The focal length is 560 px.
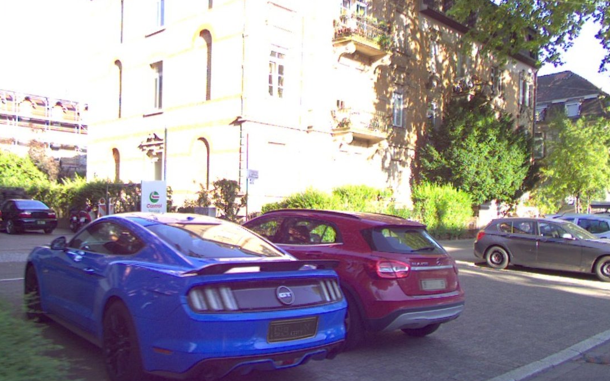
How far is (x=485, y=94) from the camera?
3134cm

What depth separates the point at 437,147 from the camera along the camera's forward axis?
98.9 feet

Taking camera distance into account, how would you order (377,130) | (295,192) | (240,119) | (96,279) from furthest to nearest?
(377,130), (240,119), (295,192), (96,279)

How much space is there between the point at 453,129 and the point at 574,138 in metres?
16.4

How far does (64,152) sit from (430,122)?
1421 inches

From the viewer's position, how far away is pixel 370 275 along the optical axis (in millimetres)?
5933

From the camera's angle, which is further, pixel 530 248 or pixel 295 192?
pixel 295 192

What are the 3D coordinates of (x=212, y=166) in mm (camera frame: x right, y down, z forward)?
(-3937, -987, 23246)

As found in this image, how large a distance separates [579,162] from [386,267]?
130 feet

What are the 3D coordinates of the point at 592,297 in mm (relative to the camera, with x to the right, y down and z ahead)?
(5383, 1963, 11351)

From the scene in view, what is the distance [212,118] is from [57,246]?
17.9 metres

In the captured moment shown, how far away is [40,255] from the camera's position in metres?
6.22

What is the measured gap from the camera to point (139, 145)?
26913mm

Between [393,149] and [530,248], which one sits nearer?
[530,248]

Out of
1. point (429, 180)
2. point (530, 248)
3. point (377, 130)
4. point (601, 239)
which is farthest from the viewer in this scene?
point (429, 180)

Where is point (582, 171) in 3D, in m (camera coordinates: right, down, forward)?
(18.91, -1.23, 41.65)

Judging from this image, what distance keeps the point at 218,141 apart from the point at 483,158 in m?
13.4

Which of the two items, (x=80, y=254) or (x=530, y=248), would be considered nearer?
(x=80, y=254)

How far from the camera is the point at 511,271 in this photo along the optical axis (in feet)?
48.4

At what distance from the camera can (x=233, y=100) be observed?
2250 centimetres

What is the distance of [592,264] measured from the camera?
14814 millimetres

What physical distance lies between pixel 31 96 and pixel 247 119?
120 feet

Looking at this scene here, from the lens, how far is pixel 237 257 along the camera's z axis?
177 inches
